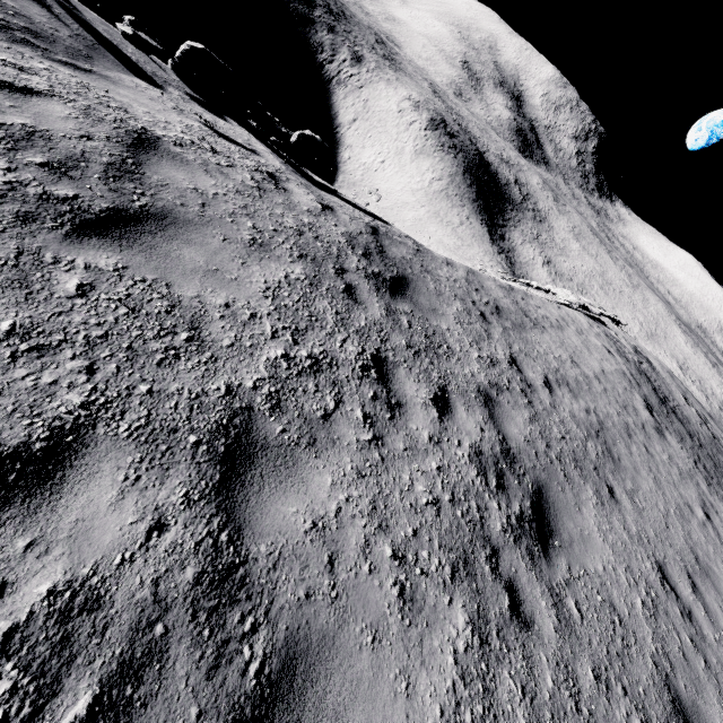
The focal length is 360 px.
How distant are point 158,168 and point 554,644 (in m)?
6.64

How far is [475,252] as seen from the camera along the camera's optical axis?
2318 inches

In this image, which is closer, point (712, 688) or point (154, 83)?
point (712, 688)

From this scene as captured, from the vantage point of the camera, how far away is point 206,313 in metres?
3.40

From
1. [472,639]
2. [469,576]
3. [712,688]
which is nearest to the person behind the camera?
[472,639]

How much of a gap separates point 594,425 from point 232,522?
8.25 meters

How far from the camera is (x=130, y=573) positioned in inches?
78.8

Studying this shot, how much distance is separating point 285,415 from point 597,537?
16.4 ft

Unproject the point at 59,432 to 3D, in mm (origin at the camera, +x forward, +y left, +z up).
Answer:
(2186, 1827, -427)

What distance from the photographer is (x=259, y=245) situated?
4.54 metres

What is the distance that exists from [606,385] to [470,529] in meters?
9.32

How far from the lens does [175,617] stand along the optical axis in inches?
79.0

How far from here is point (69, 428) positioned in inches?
87.7

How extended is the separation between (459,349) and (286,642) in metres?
4.95

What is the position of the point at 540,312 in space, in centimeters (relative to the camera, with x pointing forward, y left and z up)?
(1240, -614, 169)

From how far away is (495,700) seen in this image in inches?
111

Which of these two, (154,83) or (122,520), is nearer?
(122,520)

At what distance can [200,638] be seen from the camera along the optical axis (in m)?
2.01

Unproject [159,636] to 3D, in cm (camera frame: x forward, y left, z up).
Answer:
(192, 107, -146)

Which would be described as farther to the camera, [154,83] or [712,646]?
[154,83]

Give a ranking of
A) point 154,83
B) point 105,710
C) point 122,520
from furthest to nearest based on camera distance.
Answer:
point 154,83, point 122,520, point 105,710

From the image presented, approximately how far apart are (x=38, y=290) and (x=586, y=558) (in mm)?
6499

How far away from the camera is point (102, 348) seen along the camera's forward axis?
2635 millimetres
